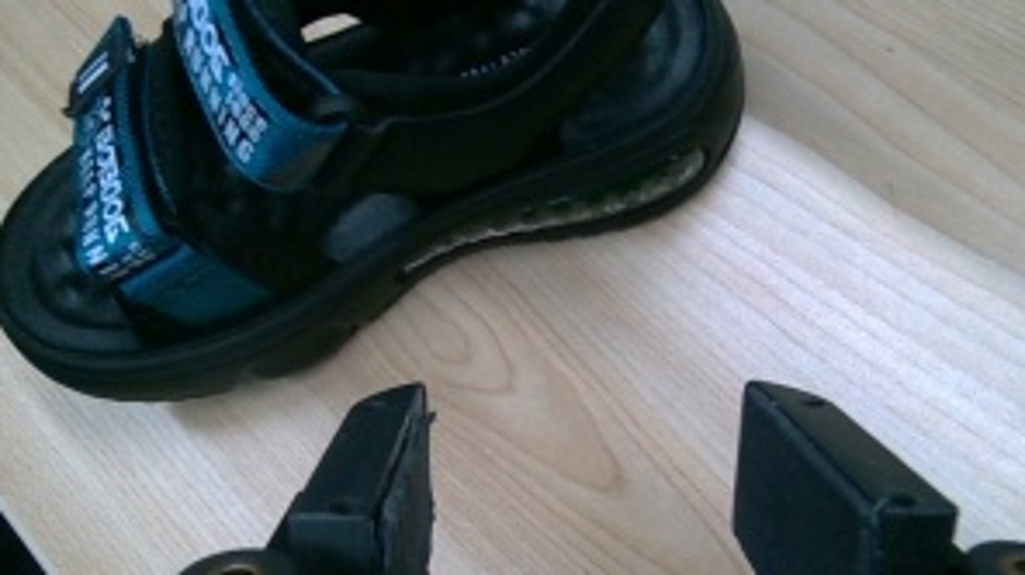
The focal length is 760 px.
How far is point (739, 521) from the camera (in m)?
0.109
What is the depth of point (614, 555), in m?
0.176
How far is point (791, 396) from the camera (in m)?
0.096
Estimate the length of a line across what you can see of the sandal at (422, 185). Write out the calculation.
Real size ~ 16.8 cm
Opposite edges: (29, 185), (701, 185)
Size in the image = 701 - 29 = 672 px
